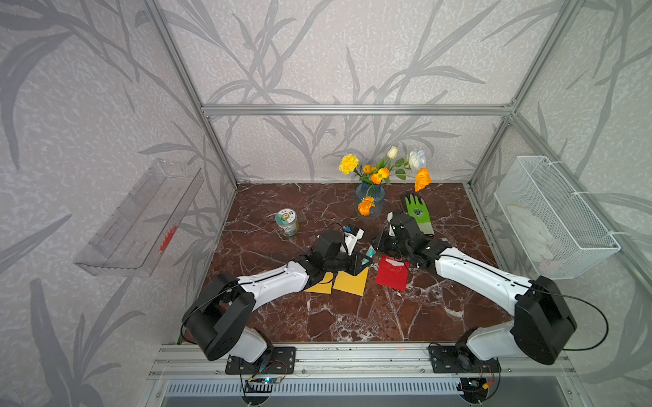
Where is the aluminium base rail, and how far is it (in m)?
(165, 360), 0.762 m
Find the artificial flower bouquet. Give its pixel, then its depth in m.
(415, 166), 0.832 m
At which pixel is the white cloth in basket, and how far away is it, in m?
(531, 232), 0.783 m
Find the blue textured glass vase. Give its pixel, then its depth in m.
(376, 191), 1.014 m
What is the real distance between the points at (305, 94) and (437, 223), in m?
0.750
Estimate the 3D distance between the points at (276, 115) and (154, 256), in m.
0.650
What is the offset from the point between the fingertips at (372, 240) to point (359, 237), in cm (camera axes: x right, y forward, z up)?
-4.8, -7.6, 2.1
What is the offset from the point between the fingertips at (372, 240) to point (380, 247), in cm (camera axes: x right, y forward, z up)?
1.2, -10.8, -0.4
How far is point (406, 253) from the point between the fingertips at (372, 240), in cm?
19.2
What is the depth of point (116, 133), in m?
0.630
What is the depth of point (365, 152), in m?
1.146
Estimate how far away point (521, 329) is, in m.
0.443
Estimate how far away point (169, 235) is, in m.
0.661
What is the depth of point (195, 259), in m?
0.956
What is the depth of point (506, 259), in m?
1.020
